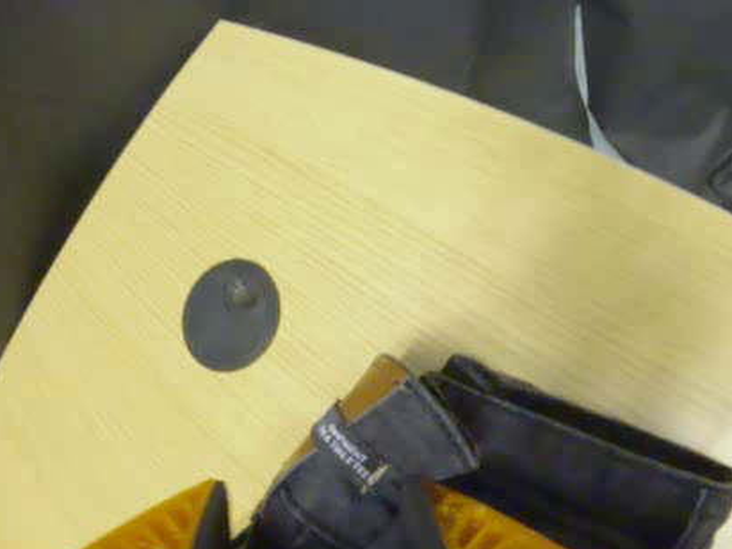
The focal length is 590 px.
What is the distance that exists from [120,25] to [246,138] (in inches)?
3.87

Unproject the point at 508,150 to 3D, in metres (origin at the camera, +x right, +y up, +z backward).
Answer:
(0.057, 0.055, -0.216)

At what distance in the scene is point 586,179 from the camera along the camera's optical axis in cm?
20.0

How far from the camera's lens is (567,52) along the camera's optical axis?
661 millimetres

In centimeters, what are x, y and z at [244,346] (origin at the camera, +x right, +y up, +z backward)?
(-5.2, -3.6, -24.3)

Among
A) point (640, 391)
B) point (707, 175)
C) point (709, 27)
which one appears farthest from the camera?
point (707, 175)

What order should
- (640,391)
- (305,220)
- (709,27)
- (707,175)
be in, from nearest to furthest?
(640,391)
(305,220)
(709,27)
(707,175)

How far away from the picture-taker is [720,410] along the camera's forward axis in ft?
0.524

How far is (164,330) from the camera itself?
0.265 meters

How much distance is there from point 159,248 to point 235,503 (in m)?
0.148

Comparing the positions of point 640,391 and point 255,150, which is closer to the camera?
point 640,391

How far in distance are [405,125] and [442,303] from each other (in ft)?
0.295

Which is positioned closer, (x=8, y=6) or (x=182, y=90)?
(x=8, y=6)

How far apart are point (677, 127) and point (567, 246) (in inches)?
29.04

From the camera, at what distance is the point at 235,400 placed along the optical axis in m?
0.238

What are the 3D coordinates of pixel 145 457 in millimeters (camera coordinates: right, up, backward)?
(-104, -101, -249)

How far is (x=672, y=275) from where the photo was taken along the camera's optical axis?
0.179 metres

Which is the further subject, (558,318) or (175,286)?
(175,286)

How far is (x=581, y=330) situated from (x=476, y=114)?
0.352ft

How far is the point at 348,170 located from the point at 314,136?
3.0cm

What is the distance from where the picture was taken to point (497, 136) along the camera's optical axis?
220 mm

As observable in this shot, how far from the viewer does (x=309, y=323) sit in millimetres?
233

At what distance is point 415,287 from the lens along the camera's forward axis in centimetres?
21.8
